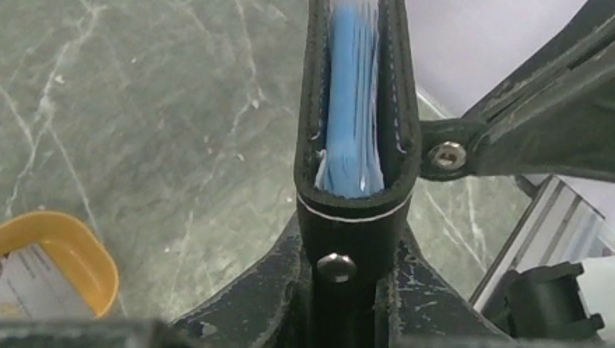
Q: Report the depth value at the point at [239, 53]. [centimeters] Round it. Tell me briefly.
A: In this image, the depth of the point at [239, 53] is roughly 72 cm.
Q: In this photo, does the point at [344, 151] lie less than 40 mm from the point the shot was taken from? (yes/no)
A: No.
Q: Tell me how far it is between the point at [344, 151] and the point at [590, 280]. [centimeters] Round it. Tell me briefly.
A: Straight-line distance, the point at [344, 151] to the point at [590, 280]: 47 cm.
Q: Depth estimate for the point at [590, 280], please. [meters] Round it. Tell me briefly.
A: Looking through the camera, the point at [590, 280] is about 0.49 m away.
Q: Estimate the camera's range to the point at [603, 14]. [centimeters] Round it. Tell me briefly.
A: The z-distance from the camera to the point at [603, 14] is 14 cm.
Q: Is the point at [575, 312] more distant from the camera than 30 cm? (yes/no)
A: Yes.
